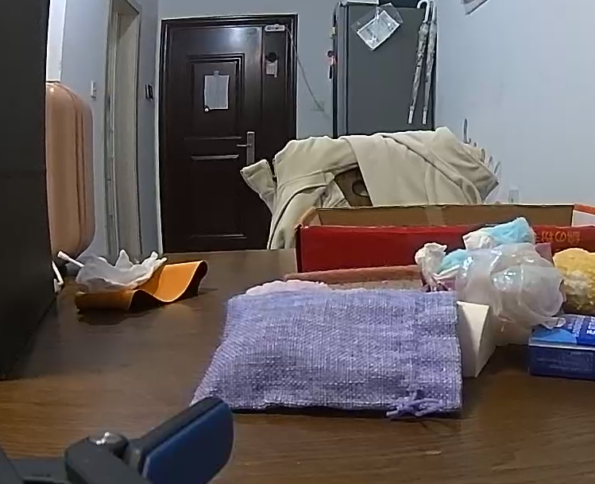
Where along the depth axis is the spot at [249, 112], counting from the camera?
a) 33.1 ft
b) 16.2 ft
b) 16.2 ft
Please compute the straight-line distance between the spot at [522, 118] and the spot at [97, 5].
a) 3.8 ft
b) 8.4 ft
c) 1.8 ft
b) 8.4 ft
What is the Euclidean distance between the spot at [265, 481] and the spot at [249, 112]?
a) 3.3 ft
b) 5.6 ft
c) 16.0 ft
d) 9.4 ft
c) 16.0 ft
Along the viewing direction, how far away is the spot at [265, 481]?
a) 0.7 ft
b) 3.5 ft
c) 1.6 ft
a) 0.7 ft
